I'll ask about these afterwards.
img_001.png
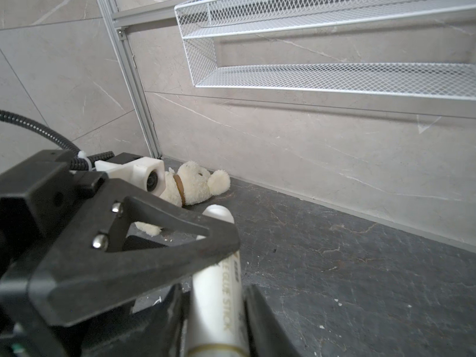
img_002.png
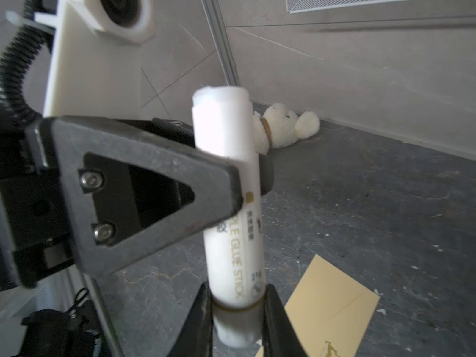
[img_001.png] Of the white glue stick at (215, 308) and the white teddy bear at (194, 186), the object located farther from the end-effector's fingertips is the white teddy bear.
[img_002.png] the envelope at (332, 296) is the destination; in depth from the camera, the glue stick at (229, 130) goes farther
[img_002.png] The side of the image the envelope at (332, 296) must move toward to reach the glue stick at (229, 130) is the left.
